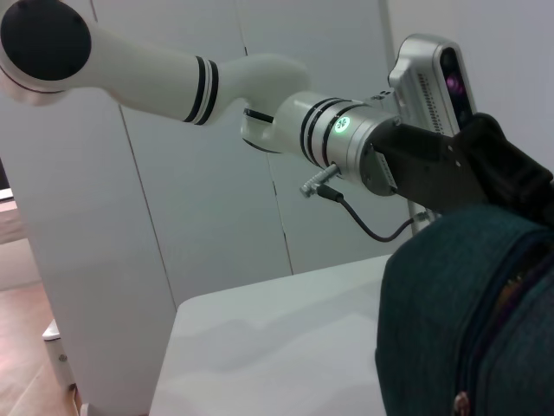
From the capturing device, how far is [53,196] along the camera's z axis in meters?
1.54

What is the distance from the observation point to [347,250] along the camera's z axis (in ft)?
5.04

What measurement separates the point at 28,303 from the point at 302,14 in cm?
270.4

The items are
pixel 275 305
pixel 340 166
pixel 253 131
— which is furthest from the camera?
pixel 275 305

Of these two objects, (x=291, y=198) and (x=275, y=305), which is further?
(x=291, y=198)

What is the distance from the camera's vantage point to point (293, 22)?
1.38m

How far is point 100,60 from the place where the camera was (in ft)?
1.41

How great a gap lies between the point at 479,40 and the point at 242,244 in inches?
35.22

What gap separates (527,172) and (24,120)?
1.49m

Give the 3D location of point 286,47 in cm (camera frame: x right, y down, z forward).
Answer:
(1.1, -43.1, 139.4)

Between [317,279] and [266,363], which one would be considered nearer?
[266,363]

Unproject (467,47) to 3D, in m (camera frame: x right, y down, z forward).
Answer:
(0.324, -0.286, 0.930)

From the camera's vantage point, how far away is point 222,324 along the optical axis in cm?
64.0

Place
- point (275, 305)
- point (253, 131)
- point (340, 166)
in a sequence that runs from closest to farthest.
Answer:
point (340, 166) < point (253, 131) < point (275, 305)

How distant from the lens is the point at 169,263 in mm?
1580

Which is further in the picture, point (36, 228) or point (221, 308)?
point (36, 228)

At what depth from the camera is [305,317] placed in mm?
629

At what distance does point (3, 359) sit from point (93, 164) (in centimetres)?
155.2

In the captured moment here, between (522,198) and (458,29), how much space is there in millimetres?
774

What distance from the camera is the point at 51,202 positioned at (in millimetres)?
1541

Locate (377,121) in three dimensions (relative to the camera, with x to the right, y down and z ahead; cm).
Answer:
(6.7, -6.3, 37.3)

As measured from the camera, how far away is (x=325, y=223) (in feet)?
4.98

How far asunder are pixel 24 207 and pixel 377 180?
143.1cm
